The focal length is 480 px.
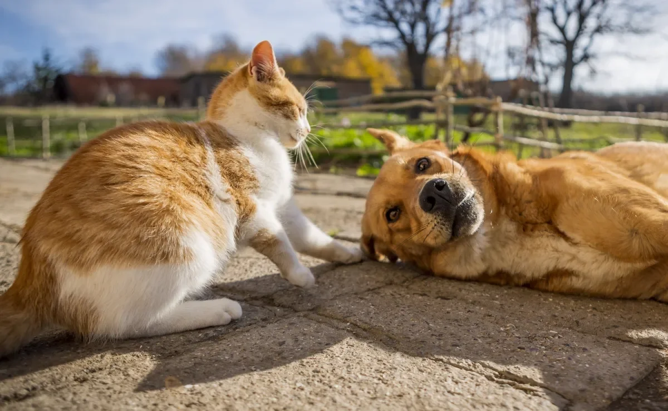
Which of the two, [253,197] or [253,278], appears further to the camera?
[253,278]

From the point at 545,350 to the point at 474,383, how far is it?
17.4 inches

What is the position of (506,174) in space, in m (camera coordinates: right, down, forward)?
(1.00, -0.18, 2.78)

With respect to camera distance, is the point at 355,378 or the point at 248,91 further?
the point at 248,91

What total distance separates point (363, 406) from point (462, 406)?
0.30 metres

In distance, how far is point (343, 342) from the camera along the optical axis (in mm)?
1940

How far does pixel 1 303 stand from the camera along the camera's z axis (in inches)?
71.0

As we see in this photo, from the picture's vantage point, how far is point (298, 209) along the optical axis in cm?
299

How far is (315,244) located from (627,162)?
1.99m

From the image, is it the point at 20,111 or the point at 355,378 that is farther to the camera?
the point at 20,111

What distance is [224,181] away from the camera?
2334mm

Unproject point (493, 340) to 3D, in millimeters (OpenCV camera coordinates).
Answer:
(653, 553, 1960)

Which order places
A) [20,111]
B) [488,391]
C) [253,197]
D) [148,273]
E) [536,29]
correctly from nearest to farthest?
[488,391], [148,273], [253,197], [536,29], [20,111]

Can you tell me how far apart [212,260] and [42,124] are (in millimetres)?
14683

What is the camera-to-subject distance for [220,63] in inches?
2212

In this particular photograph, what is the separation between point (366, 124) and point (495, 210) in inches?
305

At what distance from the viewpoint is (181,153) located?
2.24 m

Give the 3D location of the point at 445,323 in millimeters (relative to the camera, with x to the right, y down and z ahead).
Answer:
(499, 529, 2152)

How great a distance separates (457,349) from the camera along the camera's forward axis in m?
1.88

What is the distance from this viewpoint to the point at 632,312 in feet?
7.62

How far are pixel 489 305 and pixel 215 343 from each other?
1.34 metres

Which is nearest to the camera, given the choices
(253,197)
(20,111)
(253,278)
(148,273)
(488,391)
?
(488,391)

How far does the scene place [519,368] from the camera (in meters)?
1.69
